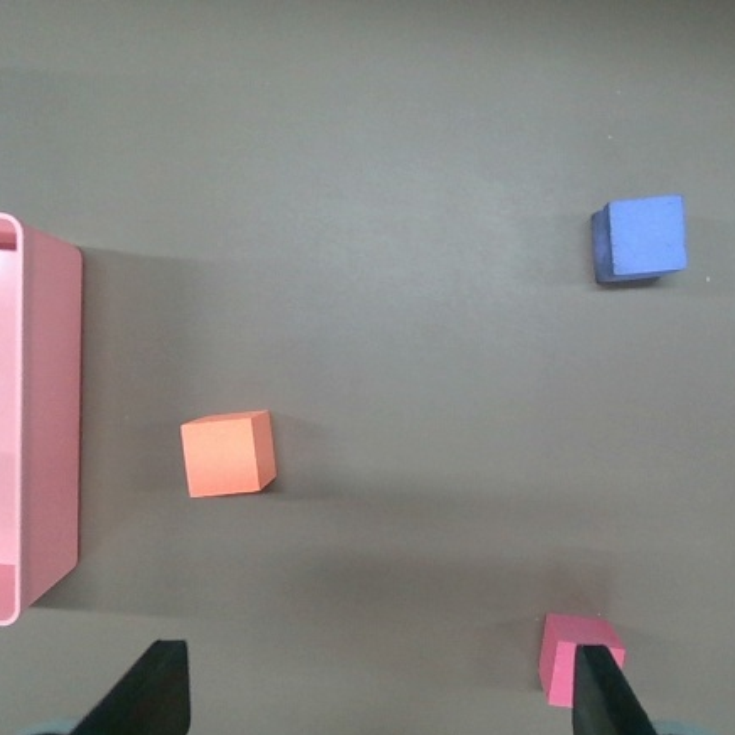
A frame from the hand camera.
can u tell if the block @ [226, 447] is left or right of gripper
left
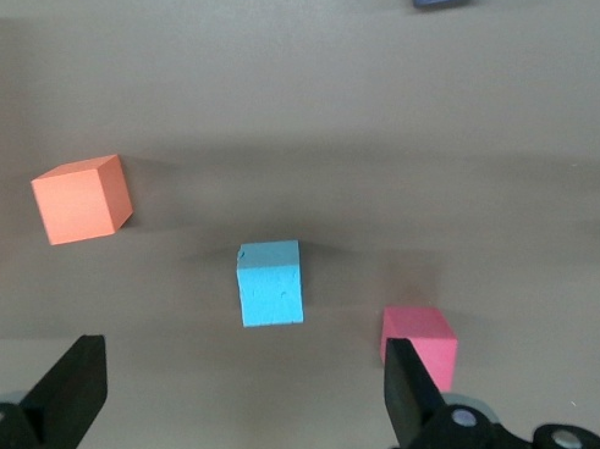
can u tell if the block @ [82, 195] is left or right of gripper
left
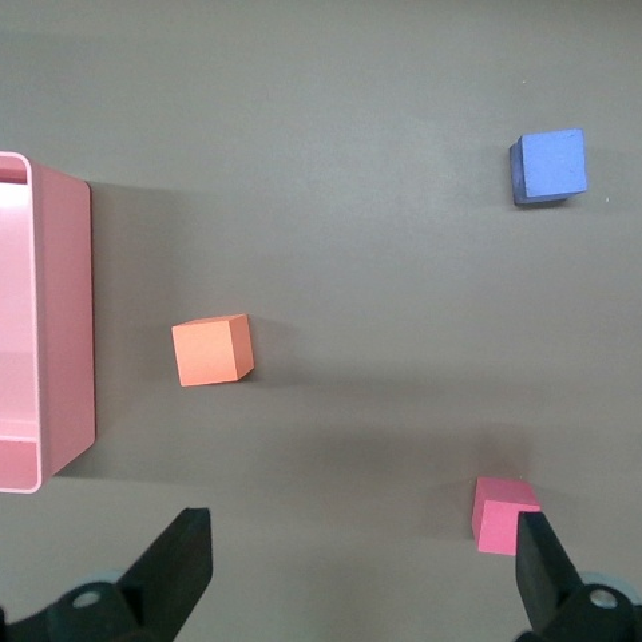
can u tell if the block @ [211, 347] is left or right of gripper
left
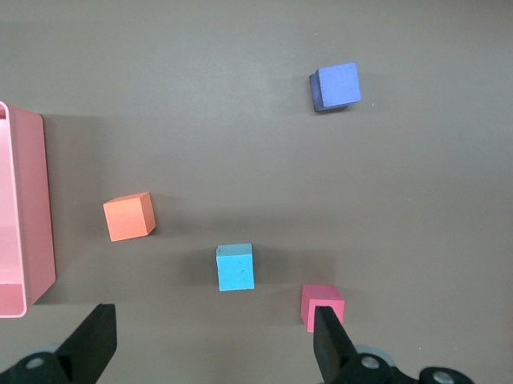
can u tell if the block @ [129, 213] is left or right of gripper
left
